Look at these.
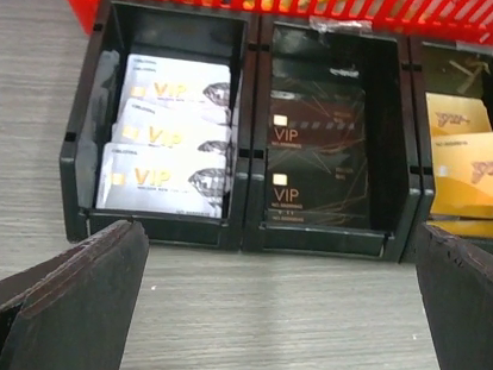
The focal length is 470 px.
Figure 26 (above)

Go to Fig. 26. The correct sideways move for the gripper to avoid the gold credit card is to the left.
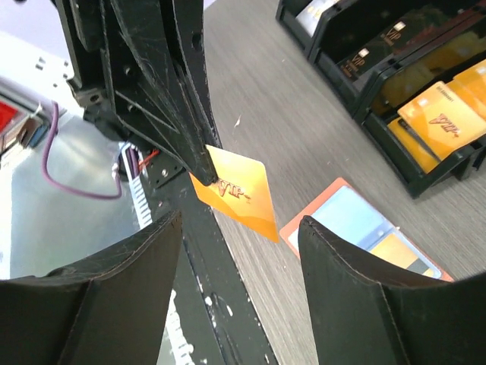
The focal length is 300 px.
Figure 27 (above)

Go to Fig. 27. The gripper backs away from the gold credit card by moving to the left.
